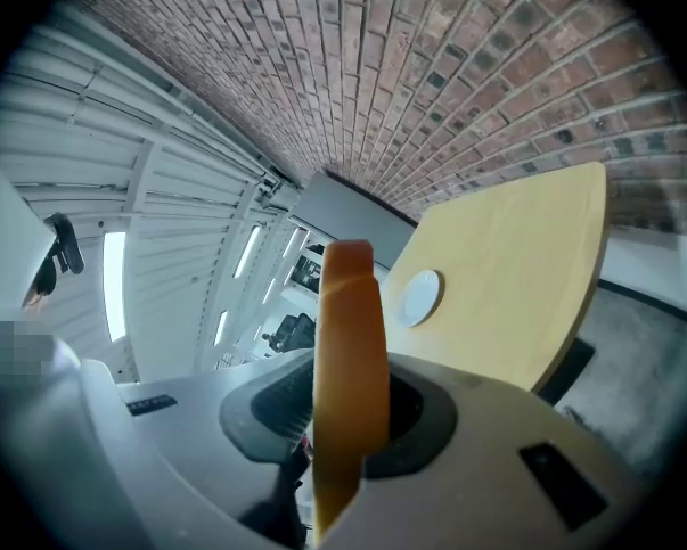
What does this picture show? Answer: A wide-angle view from a gripper holding a long orange-brown object, with a wooden table holding a small white plate, a brick wall and a white panelled ceiling with lights beyond it.
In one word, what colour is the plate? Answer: White
How much farther from the viewer is the spot at pixel (196, 153) than the plate at (418, 298)? Answer: 0.68 metres.
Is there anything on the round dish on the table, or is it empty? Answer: The round dish is empty.
I want to know how far the spot at pixel (405, 295) is from the camera. Answer: That's 0.48 metres.
How far back from the lens is the spot at pixel (341, 169)? Answer: It's roughly 1.35 metres from the lens.
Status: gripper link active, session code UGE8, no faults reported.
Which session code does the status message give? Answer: Session code UGE8
